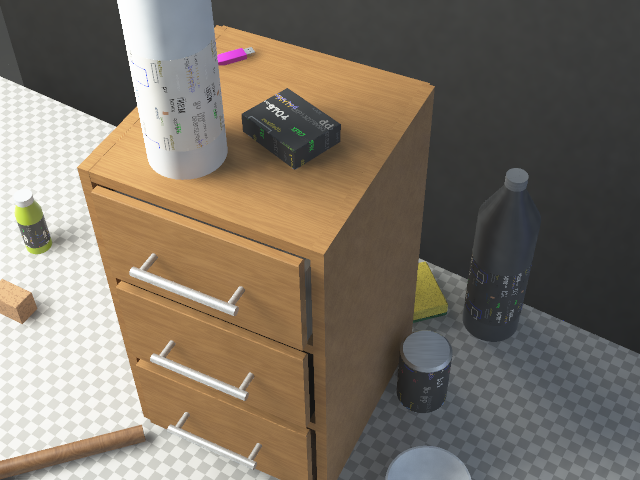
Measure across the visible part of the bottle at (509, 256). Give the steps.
True size ≈ 8.3 cm
Edges: (473, 248), (531, 261)
Size in the image = sqrt((531 - 473)^2 + (261 - 248)^2) = 59 px
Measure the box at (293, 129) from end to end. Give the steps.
True size ≈ 9.2 cm
Edges: (260, 104), (323, 151)
Size in the image = sqrt((323 - 260)^2 + (151 - 104)^2) = 79 px
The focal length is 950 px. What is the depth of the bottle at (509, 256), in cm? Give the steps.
Distance = focal length * true size / size in the image = 950 * 8.3 / 59 = 133.6 cm
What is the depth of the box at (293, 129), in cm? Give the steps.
Distance = focal length * true size / size in the image = 950 * 9.2 / 79 = 110.6 cm
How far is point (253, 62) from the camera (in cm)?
115.9
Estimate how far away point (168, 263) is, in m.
1.055
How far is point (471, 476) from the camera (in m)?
1.314
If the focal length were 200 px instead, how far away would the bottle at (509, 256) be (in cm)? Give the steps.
Distance = focal length * true size / size in the image = 200 * 8.3 / 59 = 28.1 cm
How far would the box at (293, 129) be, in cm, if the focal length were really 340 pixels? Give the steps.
Distance = focal length * true size / size in the image = 340 * 9.2 / 79 = 39.6 cm
